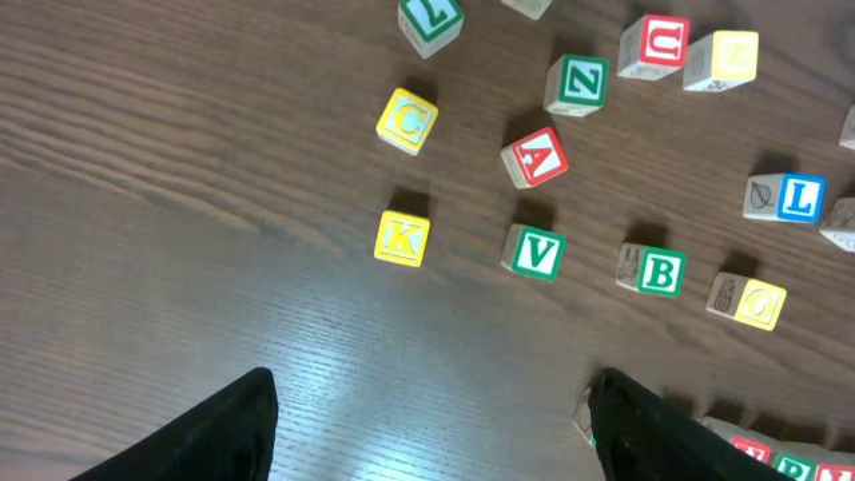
**Question:** Determine whether the red-lettered cube at (x=532, y=155) is down or up from the yellow block at (x=762, y=302) in the image.
**Answer:** up

**Question:** Does the yellow cube at (x=408, y=119) fall outside a 12 inches radius around the gripper's fingertips? (Y/N)
**Answer:** N

**Question:** If the small wooden cube at (x=577, y=78) stays put, which way does the yellow block at (x=762, y=302) go to reach it, right or left?
**Answer:** left

**Question:** Does a forward translation of 4.5 inches carry the gripper's fingertips past the point level with the yellow block at (x=762, y=302)? (Y/N)
**Answer:** N

**Question:** Hey, are your fingertips off to the right of the red-lettered cube at (x=532, y=155)? (Y/N)
**Answer:** N

**Question:** To get the small wooden cube at (x=577, y=78) onto the yellow block at (x=762, y=302), is the required image direction down or up?
**Answer:** down

